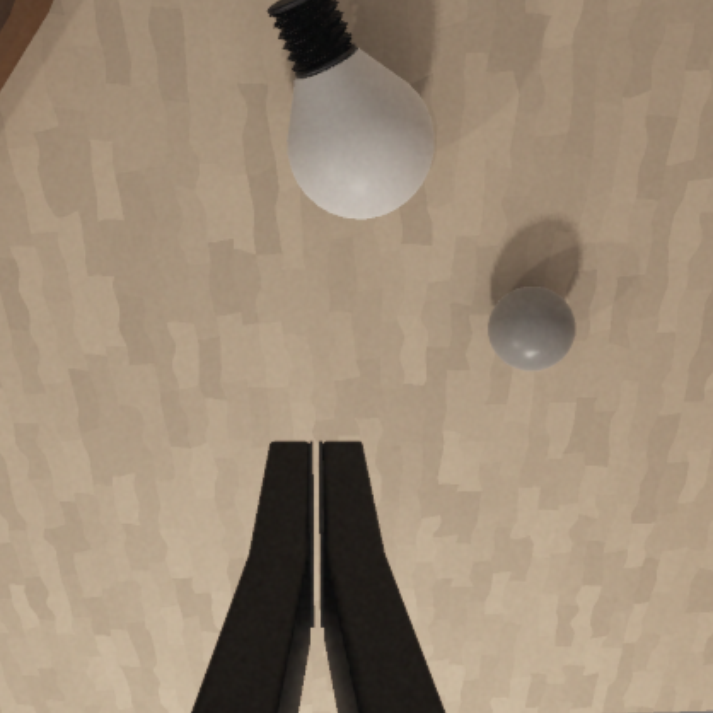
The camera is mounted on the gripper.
I need to know: is the bulb at (348, 113) over 14 centimeters from the camera?
Options: No | Yes
Answer: Yes
Determine whether the spot at (471, 355) is positioned at a distance of less than 20 centimeters from the camera.
Options: Yes | No
Answer: No
Need depth of the spot at (77, 191) from the camera.
Options: 22 centimeters | 87 centimeters | 55 centimeters | 35 centimeters
Answer: 35 centimeters
In this picture, how far from the camera is the spot at (367, 50)?
Options: 47 centimeters | 32 centimeters | 15 centimeters | 22 centimeters
Answer: 32 centimeters
What depth would a depth sensor at the camera report for the spot at (428, 306)?
Options: 39 centimeters | 132 centimeters | 72 centimeters
Answer: 39 centimeters
Please determine whether the spot at (156, 362) is closer to the camera than the spot at (2, 103).
Options: Yes | No
Answer: No
What distance separates the spot at (282, 174) from the camera?
Options: 35 centimeters | 58 centimeters
Answer: 35 centimeters
